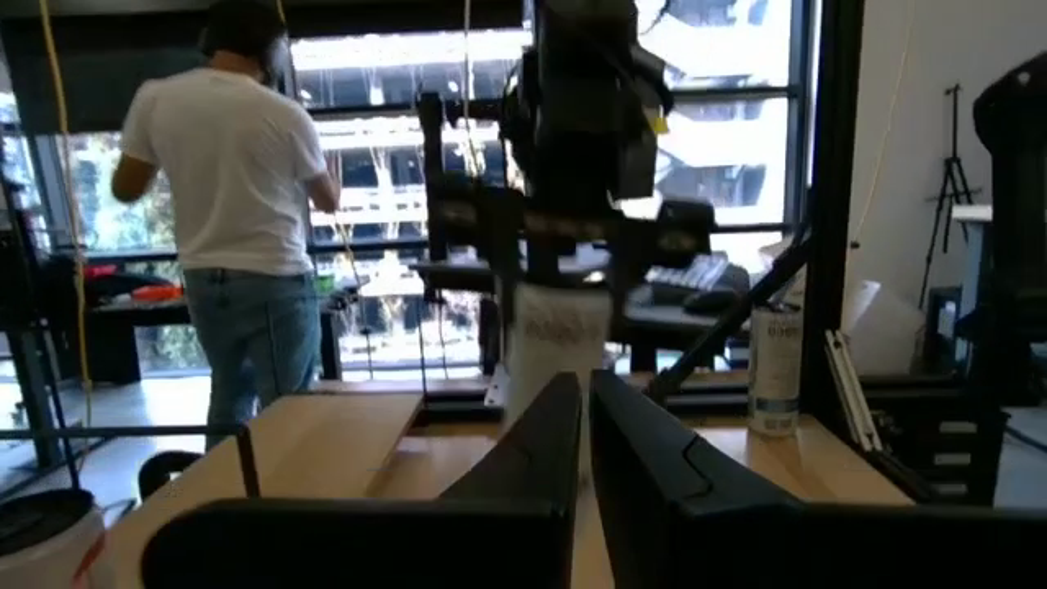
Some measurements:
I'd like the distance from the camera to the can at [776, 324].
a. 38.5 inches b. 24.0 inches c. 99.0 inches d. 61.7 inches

b

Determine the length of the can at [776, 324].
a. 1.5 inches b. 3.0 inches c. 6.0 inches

c

